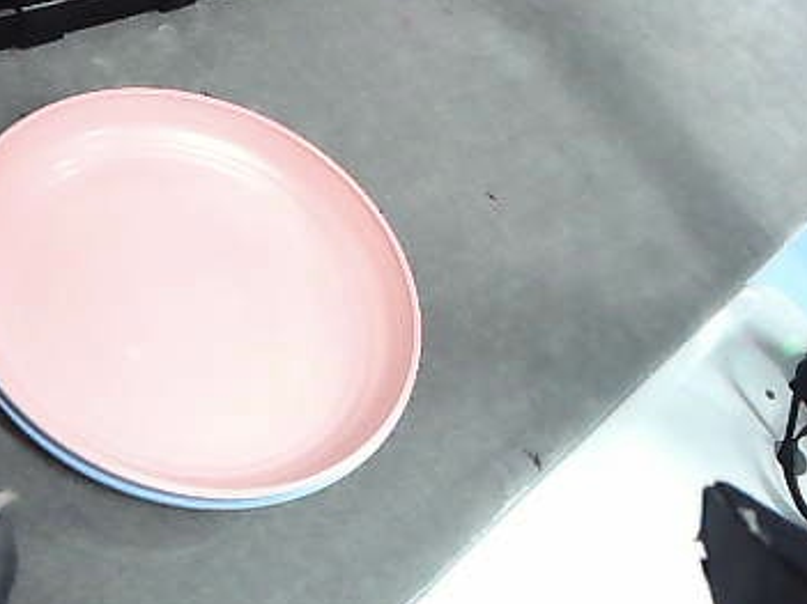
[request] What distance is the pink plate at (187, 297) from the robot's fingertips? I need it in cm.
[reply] 34.6 centimetres
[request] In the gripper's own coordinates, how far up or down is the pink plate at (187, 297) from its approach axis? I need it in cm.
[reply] 10.2 centimetres down
